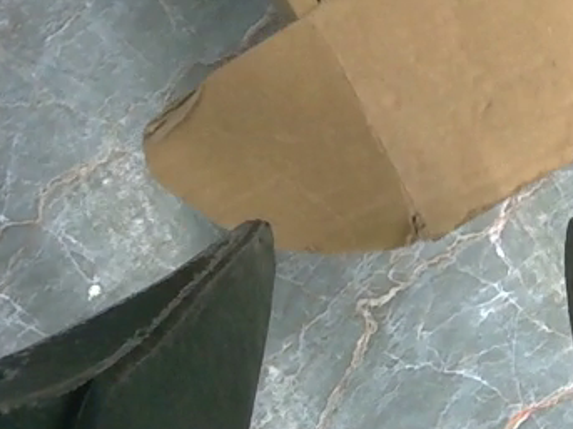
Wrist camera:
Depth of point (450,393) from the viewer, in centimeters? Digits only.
23.7
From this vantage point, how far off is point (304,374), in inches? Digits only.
9.2
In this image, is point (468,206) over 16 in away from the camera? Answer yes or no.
no
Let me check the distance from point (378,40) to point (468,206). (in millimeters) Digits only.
42
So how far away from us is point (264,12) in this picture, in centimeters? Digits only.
21.4
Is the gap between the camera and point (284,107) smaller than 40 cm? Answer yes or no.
yes
